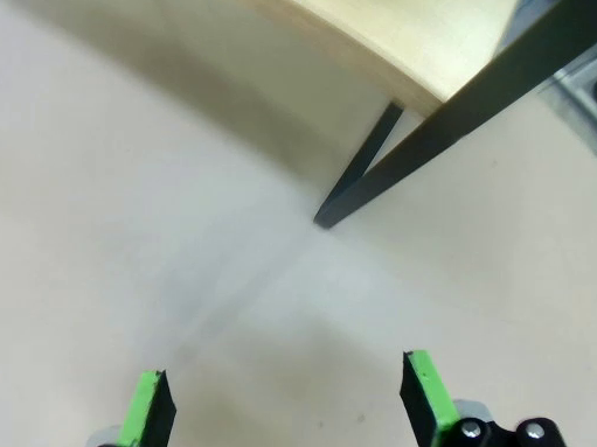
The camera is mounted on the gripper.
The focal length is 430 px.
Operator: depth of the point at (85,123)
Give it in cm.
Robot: Around 26.6 centimeters.
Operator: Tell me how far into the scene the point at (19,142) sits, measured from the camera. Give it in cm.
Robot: About 26.2 centimeters.
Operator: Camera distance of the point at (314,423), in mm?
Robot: About 235 millimeters.
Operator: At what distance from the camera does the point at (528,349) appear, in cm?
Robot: The depth is 24.8 centimeters.
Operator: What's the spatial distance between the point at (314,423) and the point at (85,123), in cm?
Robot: About 24.9 centimeters apart.
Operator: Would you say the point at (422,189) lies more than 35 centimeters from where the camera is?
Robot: Nope.
